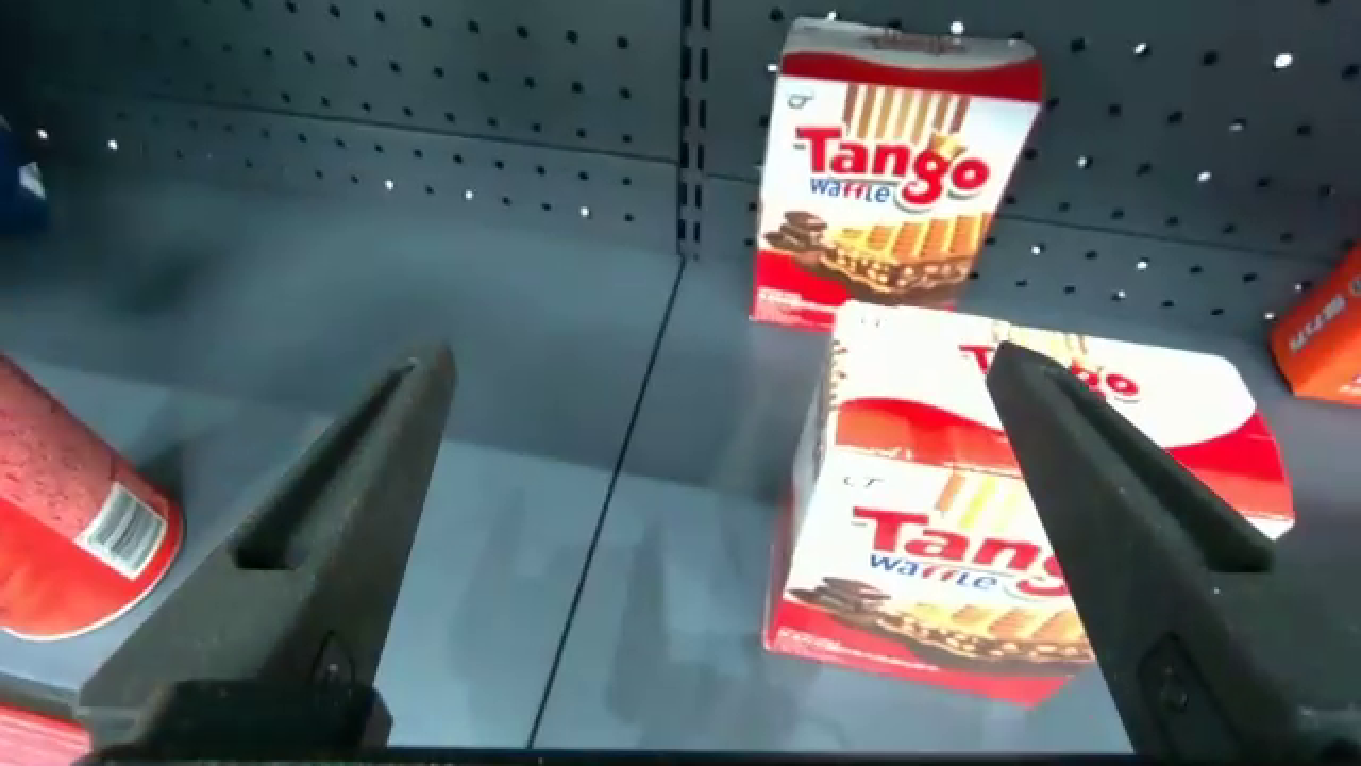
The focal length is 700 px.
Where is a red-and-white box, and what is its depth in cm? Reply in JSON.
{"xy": [904, 109], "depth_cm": 26.1}
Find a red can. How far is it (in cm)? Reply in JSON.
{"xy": [92, 528], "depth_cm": 23.8}
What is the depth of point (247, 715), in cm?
5.8
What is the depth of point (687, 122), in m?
0.343
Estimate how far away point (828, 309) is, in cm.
34.2
